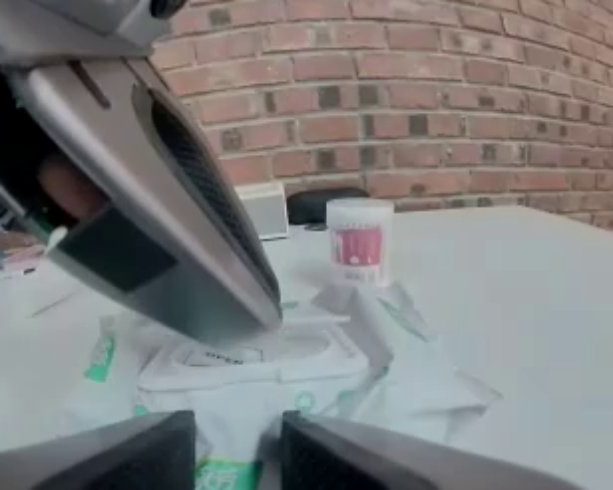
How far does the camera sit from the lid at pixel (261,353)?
12.2 cm
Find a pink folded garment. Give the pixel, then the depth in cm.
can't see any pink folded garment
